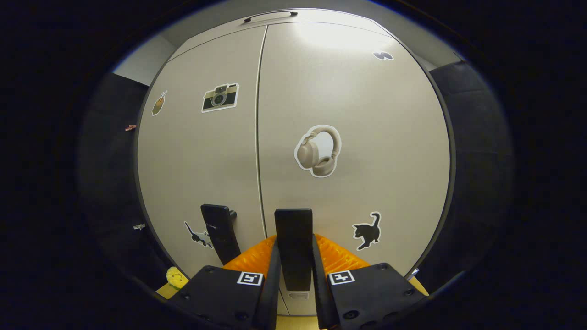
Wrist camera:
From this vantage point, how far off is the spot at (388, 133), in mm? 128 mm.
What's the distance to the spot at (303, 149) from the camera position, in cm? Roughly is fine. 14 cm.
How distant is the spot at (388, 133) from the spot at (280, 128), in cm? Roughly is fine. 11 cm.
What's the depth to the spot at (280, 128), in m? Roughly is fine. 0.14 m.
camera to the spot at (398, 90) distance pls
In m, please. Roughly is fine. 0.12 m.
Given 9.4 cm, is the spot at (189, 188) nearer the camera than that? No.
